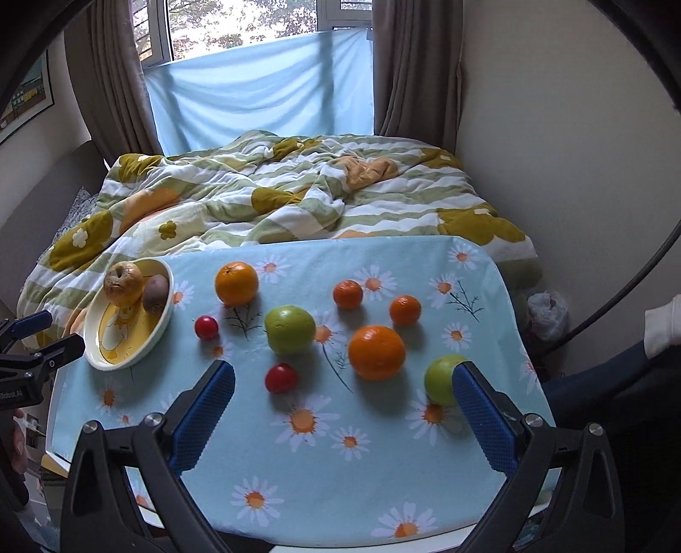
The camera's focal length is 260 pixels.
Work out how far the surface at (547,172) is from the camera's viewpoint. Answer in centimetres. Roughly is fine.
I'd say 57 centimetres.
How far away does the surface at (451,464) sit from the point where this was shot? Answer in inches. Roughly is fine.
About 8 inches.
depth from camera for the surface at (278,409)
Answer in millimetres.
Roughly 248 millimetres.
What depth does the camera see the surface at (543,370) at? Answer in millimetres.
Around 648 millimetres.
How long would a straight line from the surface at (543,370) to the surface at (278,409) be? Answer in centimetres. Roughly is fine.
85 centimetres
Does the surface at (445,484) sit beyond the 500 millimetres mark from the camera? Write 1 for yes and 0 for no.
0
